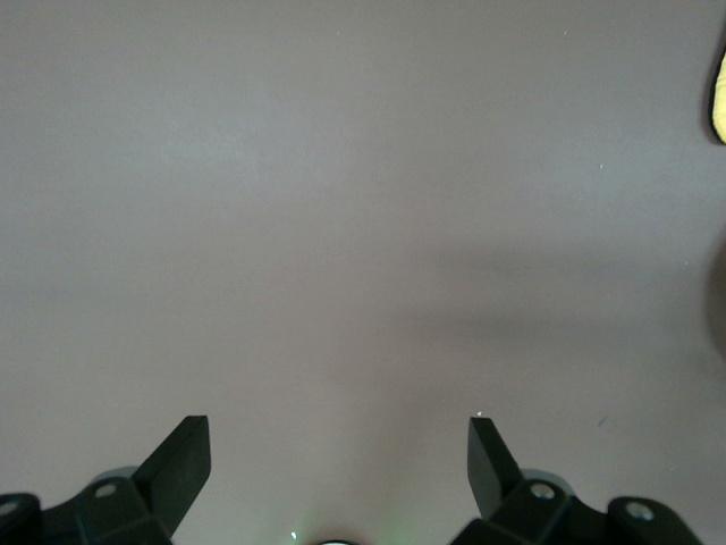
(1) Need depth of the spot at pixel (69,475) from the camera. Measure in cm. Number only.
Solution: 70.3
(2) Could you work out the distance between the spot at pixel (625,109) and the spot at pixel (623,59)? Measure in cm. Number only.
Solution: 6.3
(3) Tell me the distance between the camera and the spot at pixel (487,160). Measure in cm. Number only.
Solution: 60.3
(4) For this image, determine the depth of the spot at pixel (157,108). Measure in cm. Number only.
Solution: 59.8
